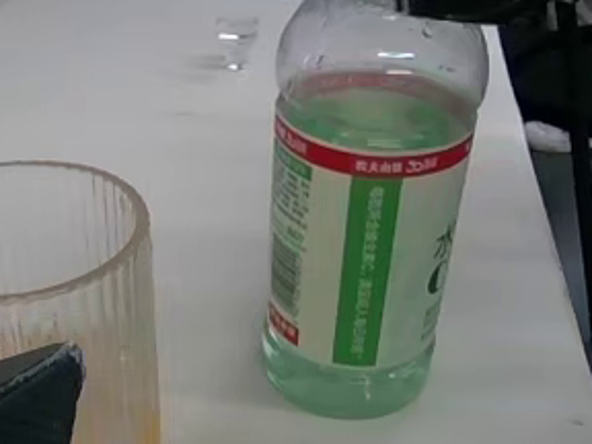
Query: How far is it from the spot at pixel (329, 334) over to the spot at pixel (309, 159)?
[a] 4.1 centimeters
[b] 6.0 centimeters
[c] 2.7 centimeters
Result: b
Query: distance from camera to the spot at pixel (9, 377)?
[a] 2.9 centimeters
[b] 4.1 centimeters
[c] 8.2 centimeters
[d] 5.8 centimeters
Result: c
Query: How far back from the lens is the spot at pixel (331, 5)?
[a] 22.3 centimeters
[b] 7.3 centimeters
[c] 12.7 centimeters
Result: a
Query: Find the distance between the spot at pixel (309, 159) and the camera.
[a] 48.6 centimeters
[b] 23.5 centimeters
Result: b
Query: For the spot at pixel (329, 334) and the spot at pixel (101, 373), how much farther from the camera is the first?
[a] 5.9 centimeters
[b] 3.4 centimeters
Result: a
